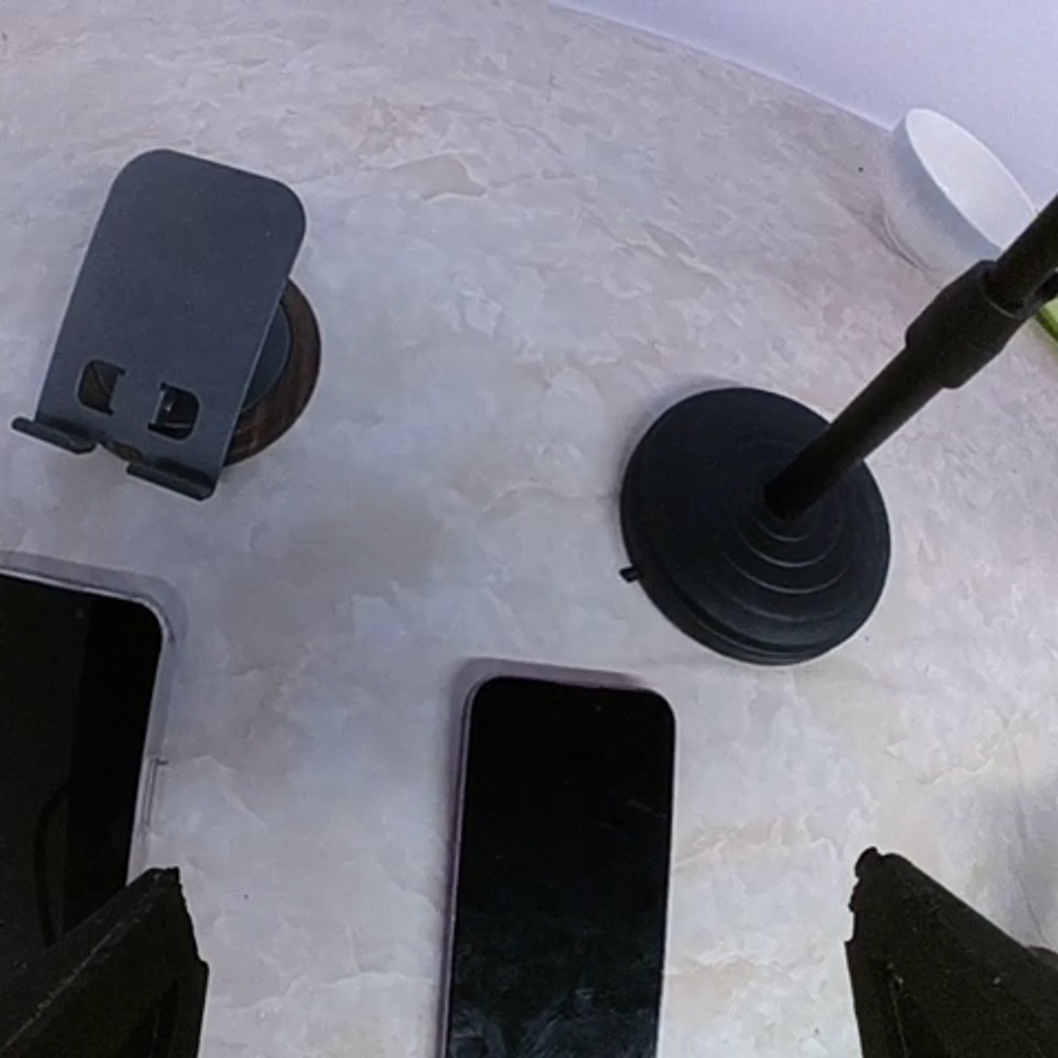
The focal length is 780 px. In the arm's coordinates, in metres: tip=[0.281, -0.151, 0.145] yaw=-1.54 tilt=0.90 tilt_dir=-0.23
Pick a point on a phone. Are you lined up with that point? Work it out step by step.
Phone: pixel (567, 765)
Where the gripper would land if it went straight down: (378, 875)
Error right in the picture ≈ 0.058 m
Error up in the picture ≈ 0.034 m
Picture right, in the arm's axes = (cos(yaw), sin(yaw)) = (cos(-1.54), sin(-1.54)) = (0.031, -1.000)
Picture up, in the arm's axes = (-sin(yaw), cos(yaw)) = (1.000, 0.031)
Move = error right × picture right + error up × picture up = 0.058 × (0.031, -1.000) + 0.034 × (1.000, 0.031) = (0.036, -0.057) m
Goal = tip + move = (0.281, -0.151) + (0.036, -0.057) = (0.317, -0.208) m
Length of the move = √(0.036² + (-0.057)²) = 0.067 m
Lined up (within 0.02 m)? 0.067 ≥ 0.02, so no
